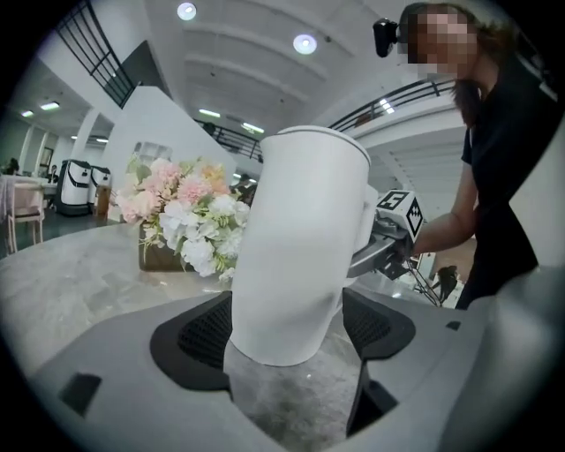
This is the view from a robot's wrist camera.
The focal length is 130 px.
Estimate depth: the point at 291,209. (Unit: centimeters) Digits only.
10.7

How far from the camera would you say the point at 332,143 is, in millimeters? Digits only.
103

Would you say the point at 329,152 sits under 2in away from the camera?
no

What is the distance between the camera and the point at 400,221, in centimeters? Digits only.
17.0

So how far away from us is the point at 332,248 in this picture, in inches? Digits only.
4.3

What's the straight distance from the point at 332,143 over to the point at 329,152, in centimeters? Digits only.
1.0

